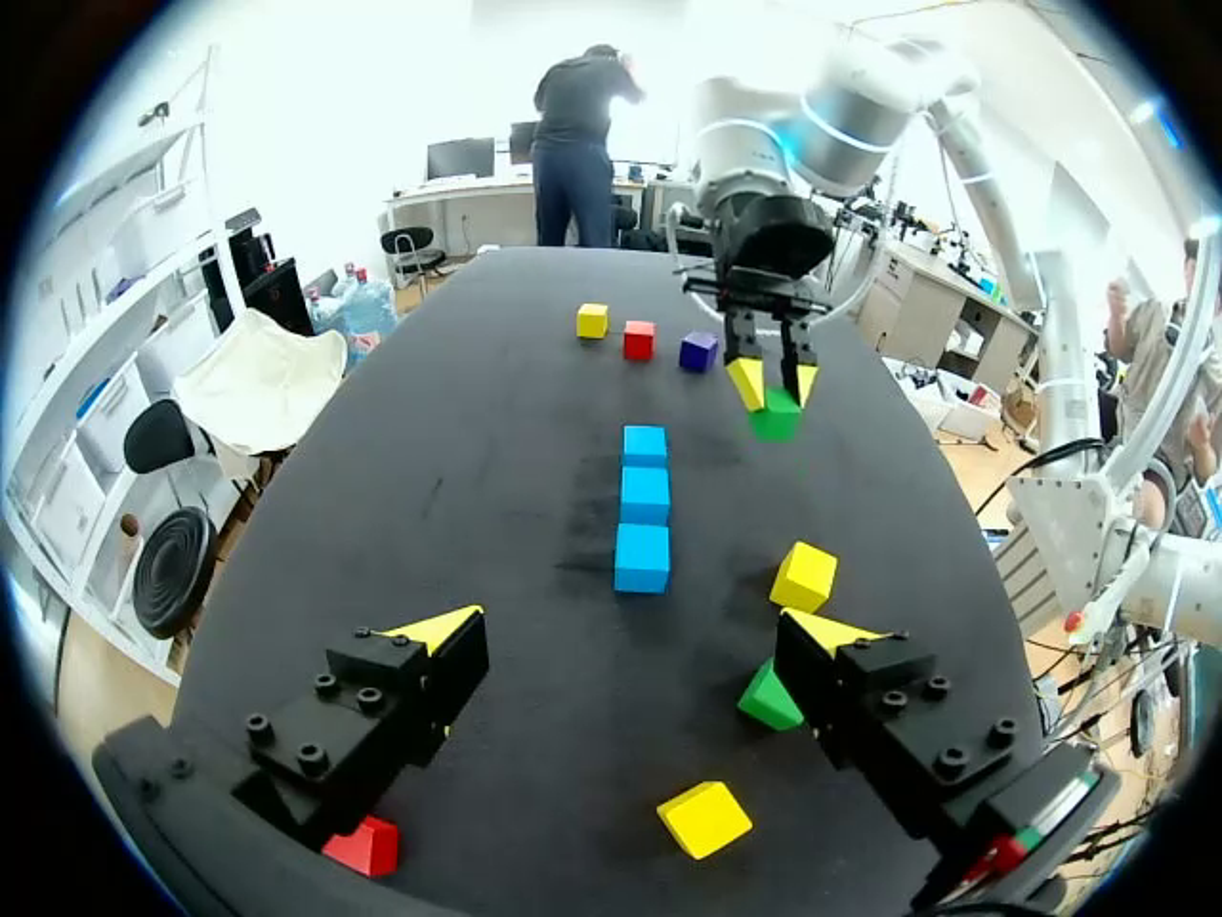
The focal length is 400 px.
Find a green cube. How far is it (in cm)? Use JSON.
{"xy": [766, 698], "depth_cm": 16.6}
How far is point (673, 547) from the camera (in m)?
0.261
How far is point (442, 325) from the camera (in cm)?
45.7
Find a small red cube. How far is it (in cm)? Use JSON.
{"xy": [638, 333], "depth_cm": 39.9}
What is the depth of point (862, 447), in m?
0.348
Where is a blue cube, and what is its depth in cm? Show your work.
Pixel: (642, 545)
Endpoints: (642, 526), (642, 593)
Size in pixels = 593 − 526 = 67 px
True size ≈ 4.0 cm
Distance from the camera = focal length × true size / size in pixels = 400 × 4.0 / 67 = 23.9 cm
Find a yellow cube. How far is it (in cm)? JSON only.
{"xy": [808, 568], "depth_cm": 22.0}
